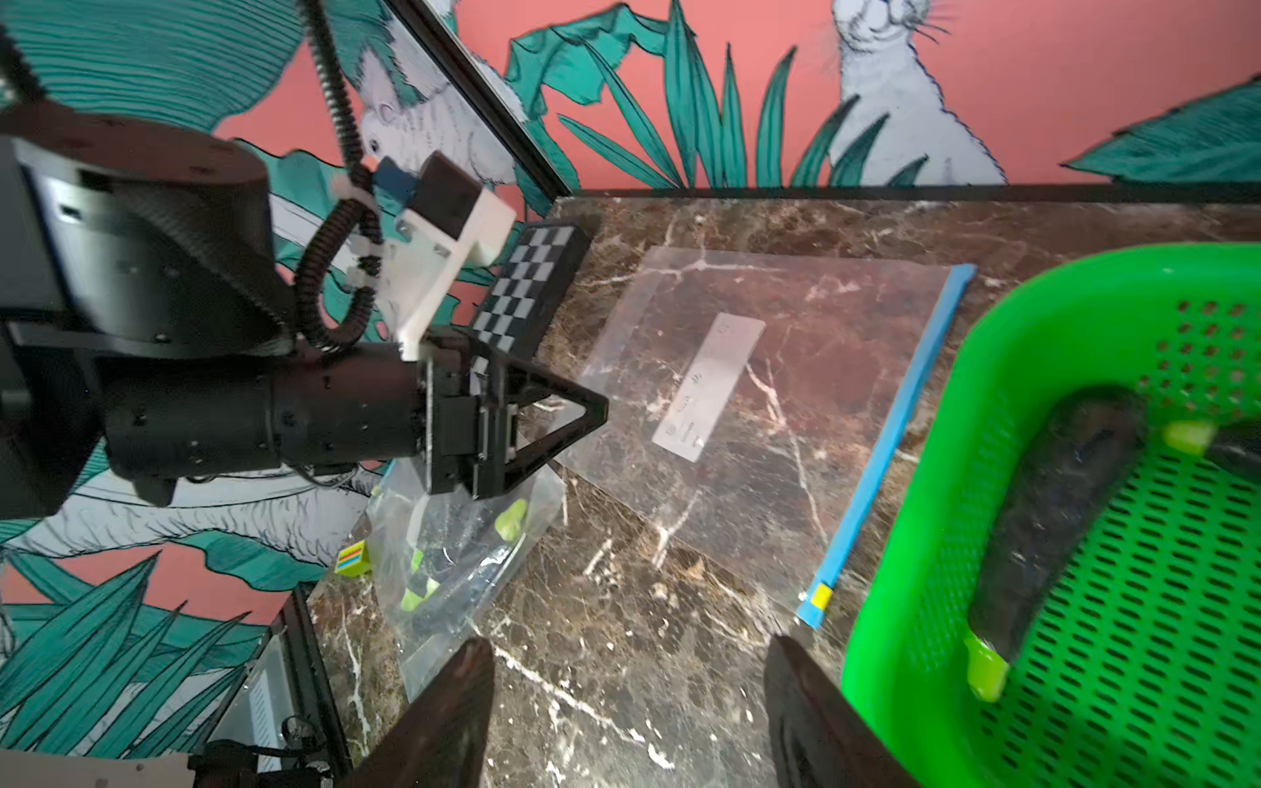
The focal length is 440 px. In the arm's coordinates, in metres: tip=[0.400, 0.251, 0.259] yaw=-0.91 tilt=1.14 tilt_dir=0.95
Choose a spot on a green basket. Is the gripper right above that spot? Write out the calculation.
Green basket: at (1131, 696)
Where the gripper would land: (837, 703)
Error right in the image ≈ 0.131 m
Error up in the image ≈ 0.001 m
Image right, in the arm's axes = (cos(yaw), sin(yaw)) = (cos(-0.91), sin(-0.91)) = (0.614, -0.790)
Image up, in the arm's axes = (-sin(yaw), cos(yaw)) = (0.790, 0.614)
Move = error right × image right + error up × image up = 0.131 × (0.614, -0.790) + 0.001 × (0.790, 0.614) = (0.081, -0.103) m
Goal = tip + move = (0.400, 0.251) + (0.081, -0.103) = (0.481, 0.148) m
Distance to move = √(0.081² + (-0.103)²) = 0.131 m
Lined up (within 0.02 m)? 0.131 ≥ 0.02, so no
